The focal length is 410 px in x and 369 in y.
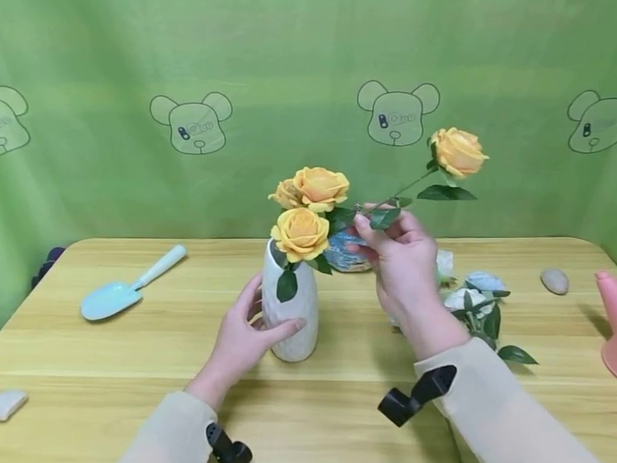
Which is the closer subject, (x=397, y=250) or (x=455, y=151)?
(x=455, y=151)

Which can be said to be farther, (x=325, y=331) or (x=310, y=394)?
(x=325, y=331)

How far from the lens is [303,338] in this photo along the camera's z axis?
538 mm

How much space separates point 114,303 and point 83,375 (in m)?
0.13

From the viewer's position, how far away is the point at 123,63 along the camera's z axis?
54.9cm

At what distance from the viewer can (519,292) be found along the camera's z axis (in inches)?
27.04

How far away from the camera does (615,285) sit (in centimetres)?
57.5

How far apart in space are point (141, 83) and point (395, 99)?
382 mm

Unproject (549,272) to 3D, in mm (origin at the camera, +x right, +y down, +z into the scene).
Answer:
(405, 76, 715)

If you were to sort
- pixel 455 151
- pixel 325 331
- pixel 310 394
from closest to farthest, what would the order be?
1. pixel 455 151
2. pixel 310 394
3. pixel 325 331

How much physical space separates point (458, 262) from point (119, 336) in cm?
55.9

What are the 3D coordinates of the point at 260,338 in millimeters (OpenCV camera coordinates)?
(-57, 137, 481)

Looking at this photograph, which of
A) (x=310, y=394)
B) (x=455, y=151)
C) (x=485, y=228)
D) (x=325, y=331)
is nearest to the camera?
(x=455, y=151)

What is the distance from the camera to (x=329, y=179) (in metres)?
0.41

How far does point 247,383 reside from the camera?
55.3 cm

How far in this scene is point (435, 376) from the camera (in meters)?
0.36

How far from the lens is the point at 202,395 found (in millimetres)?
443

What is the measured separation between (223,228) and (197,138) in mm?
226

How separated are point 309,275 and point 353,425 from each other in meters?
0.21

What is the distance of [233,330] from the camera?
0.48m

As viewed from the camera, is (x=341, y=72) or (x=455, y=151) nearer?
(x=455, y=151)

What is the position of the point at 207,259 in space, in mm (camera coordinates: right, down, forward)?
(-194, 59, 775)

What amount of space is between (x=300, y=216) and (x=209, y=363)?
0.22 meters
